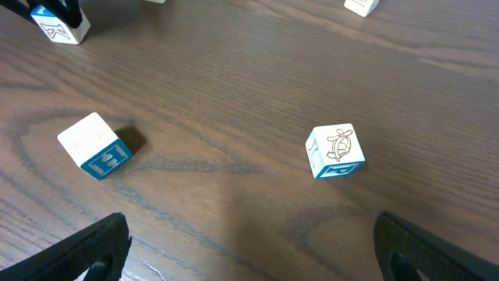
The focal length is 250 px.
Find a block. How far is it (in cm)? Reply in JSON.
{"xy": [96, 148], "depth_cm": 16.7}
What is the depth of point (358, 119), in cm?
22.1
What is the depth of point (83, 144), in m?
0.168
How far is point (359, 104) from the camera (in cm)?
23.0
